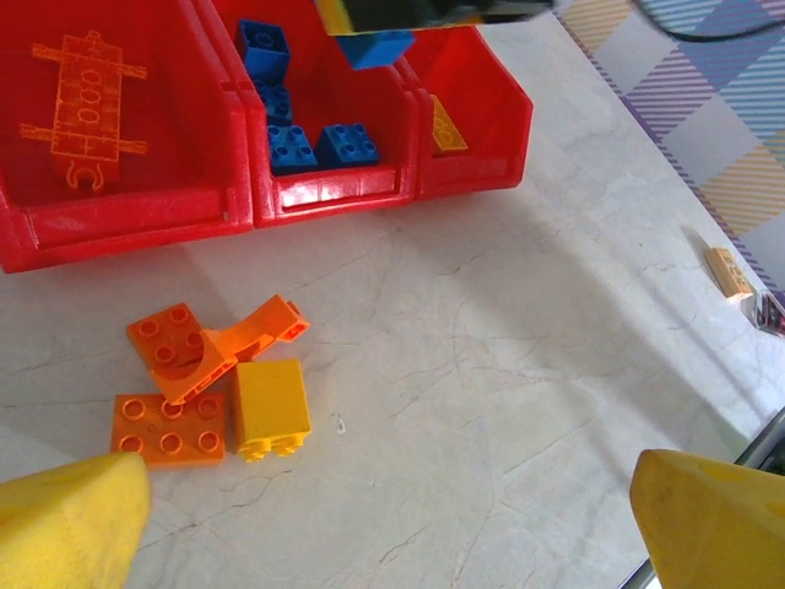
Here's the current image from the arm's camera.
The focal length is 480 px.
To align with the gripper, the orange bricks must be shifted in the image frame to the right.
camera-frame move from the loose yellow brick at column 270, row 405 to the orange bricks at column 168, row 423: 4.4 cm left, 0.6 cm down and 1.2 cm back
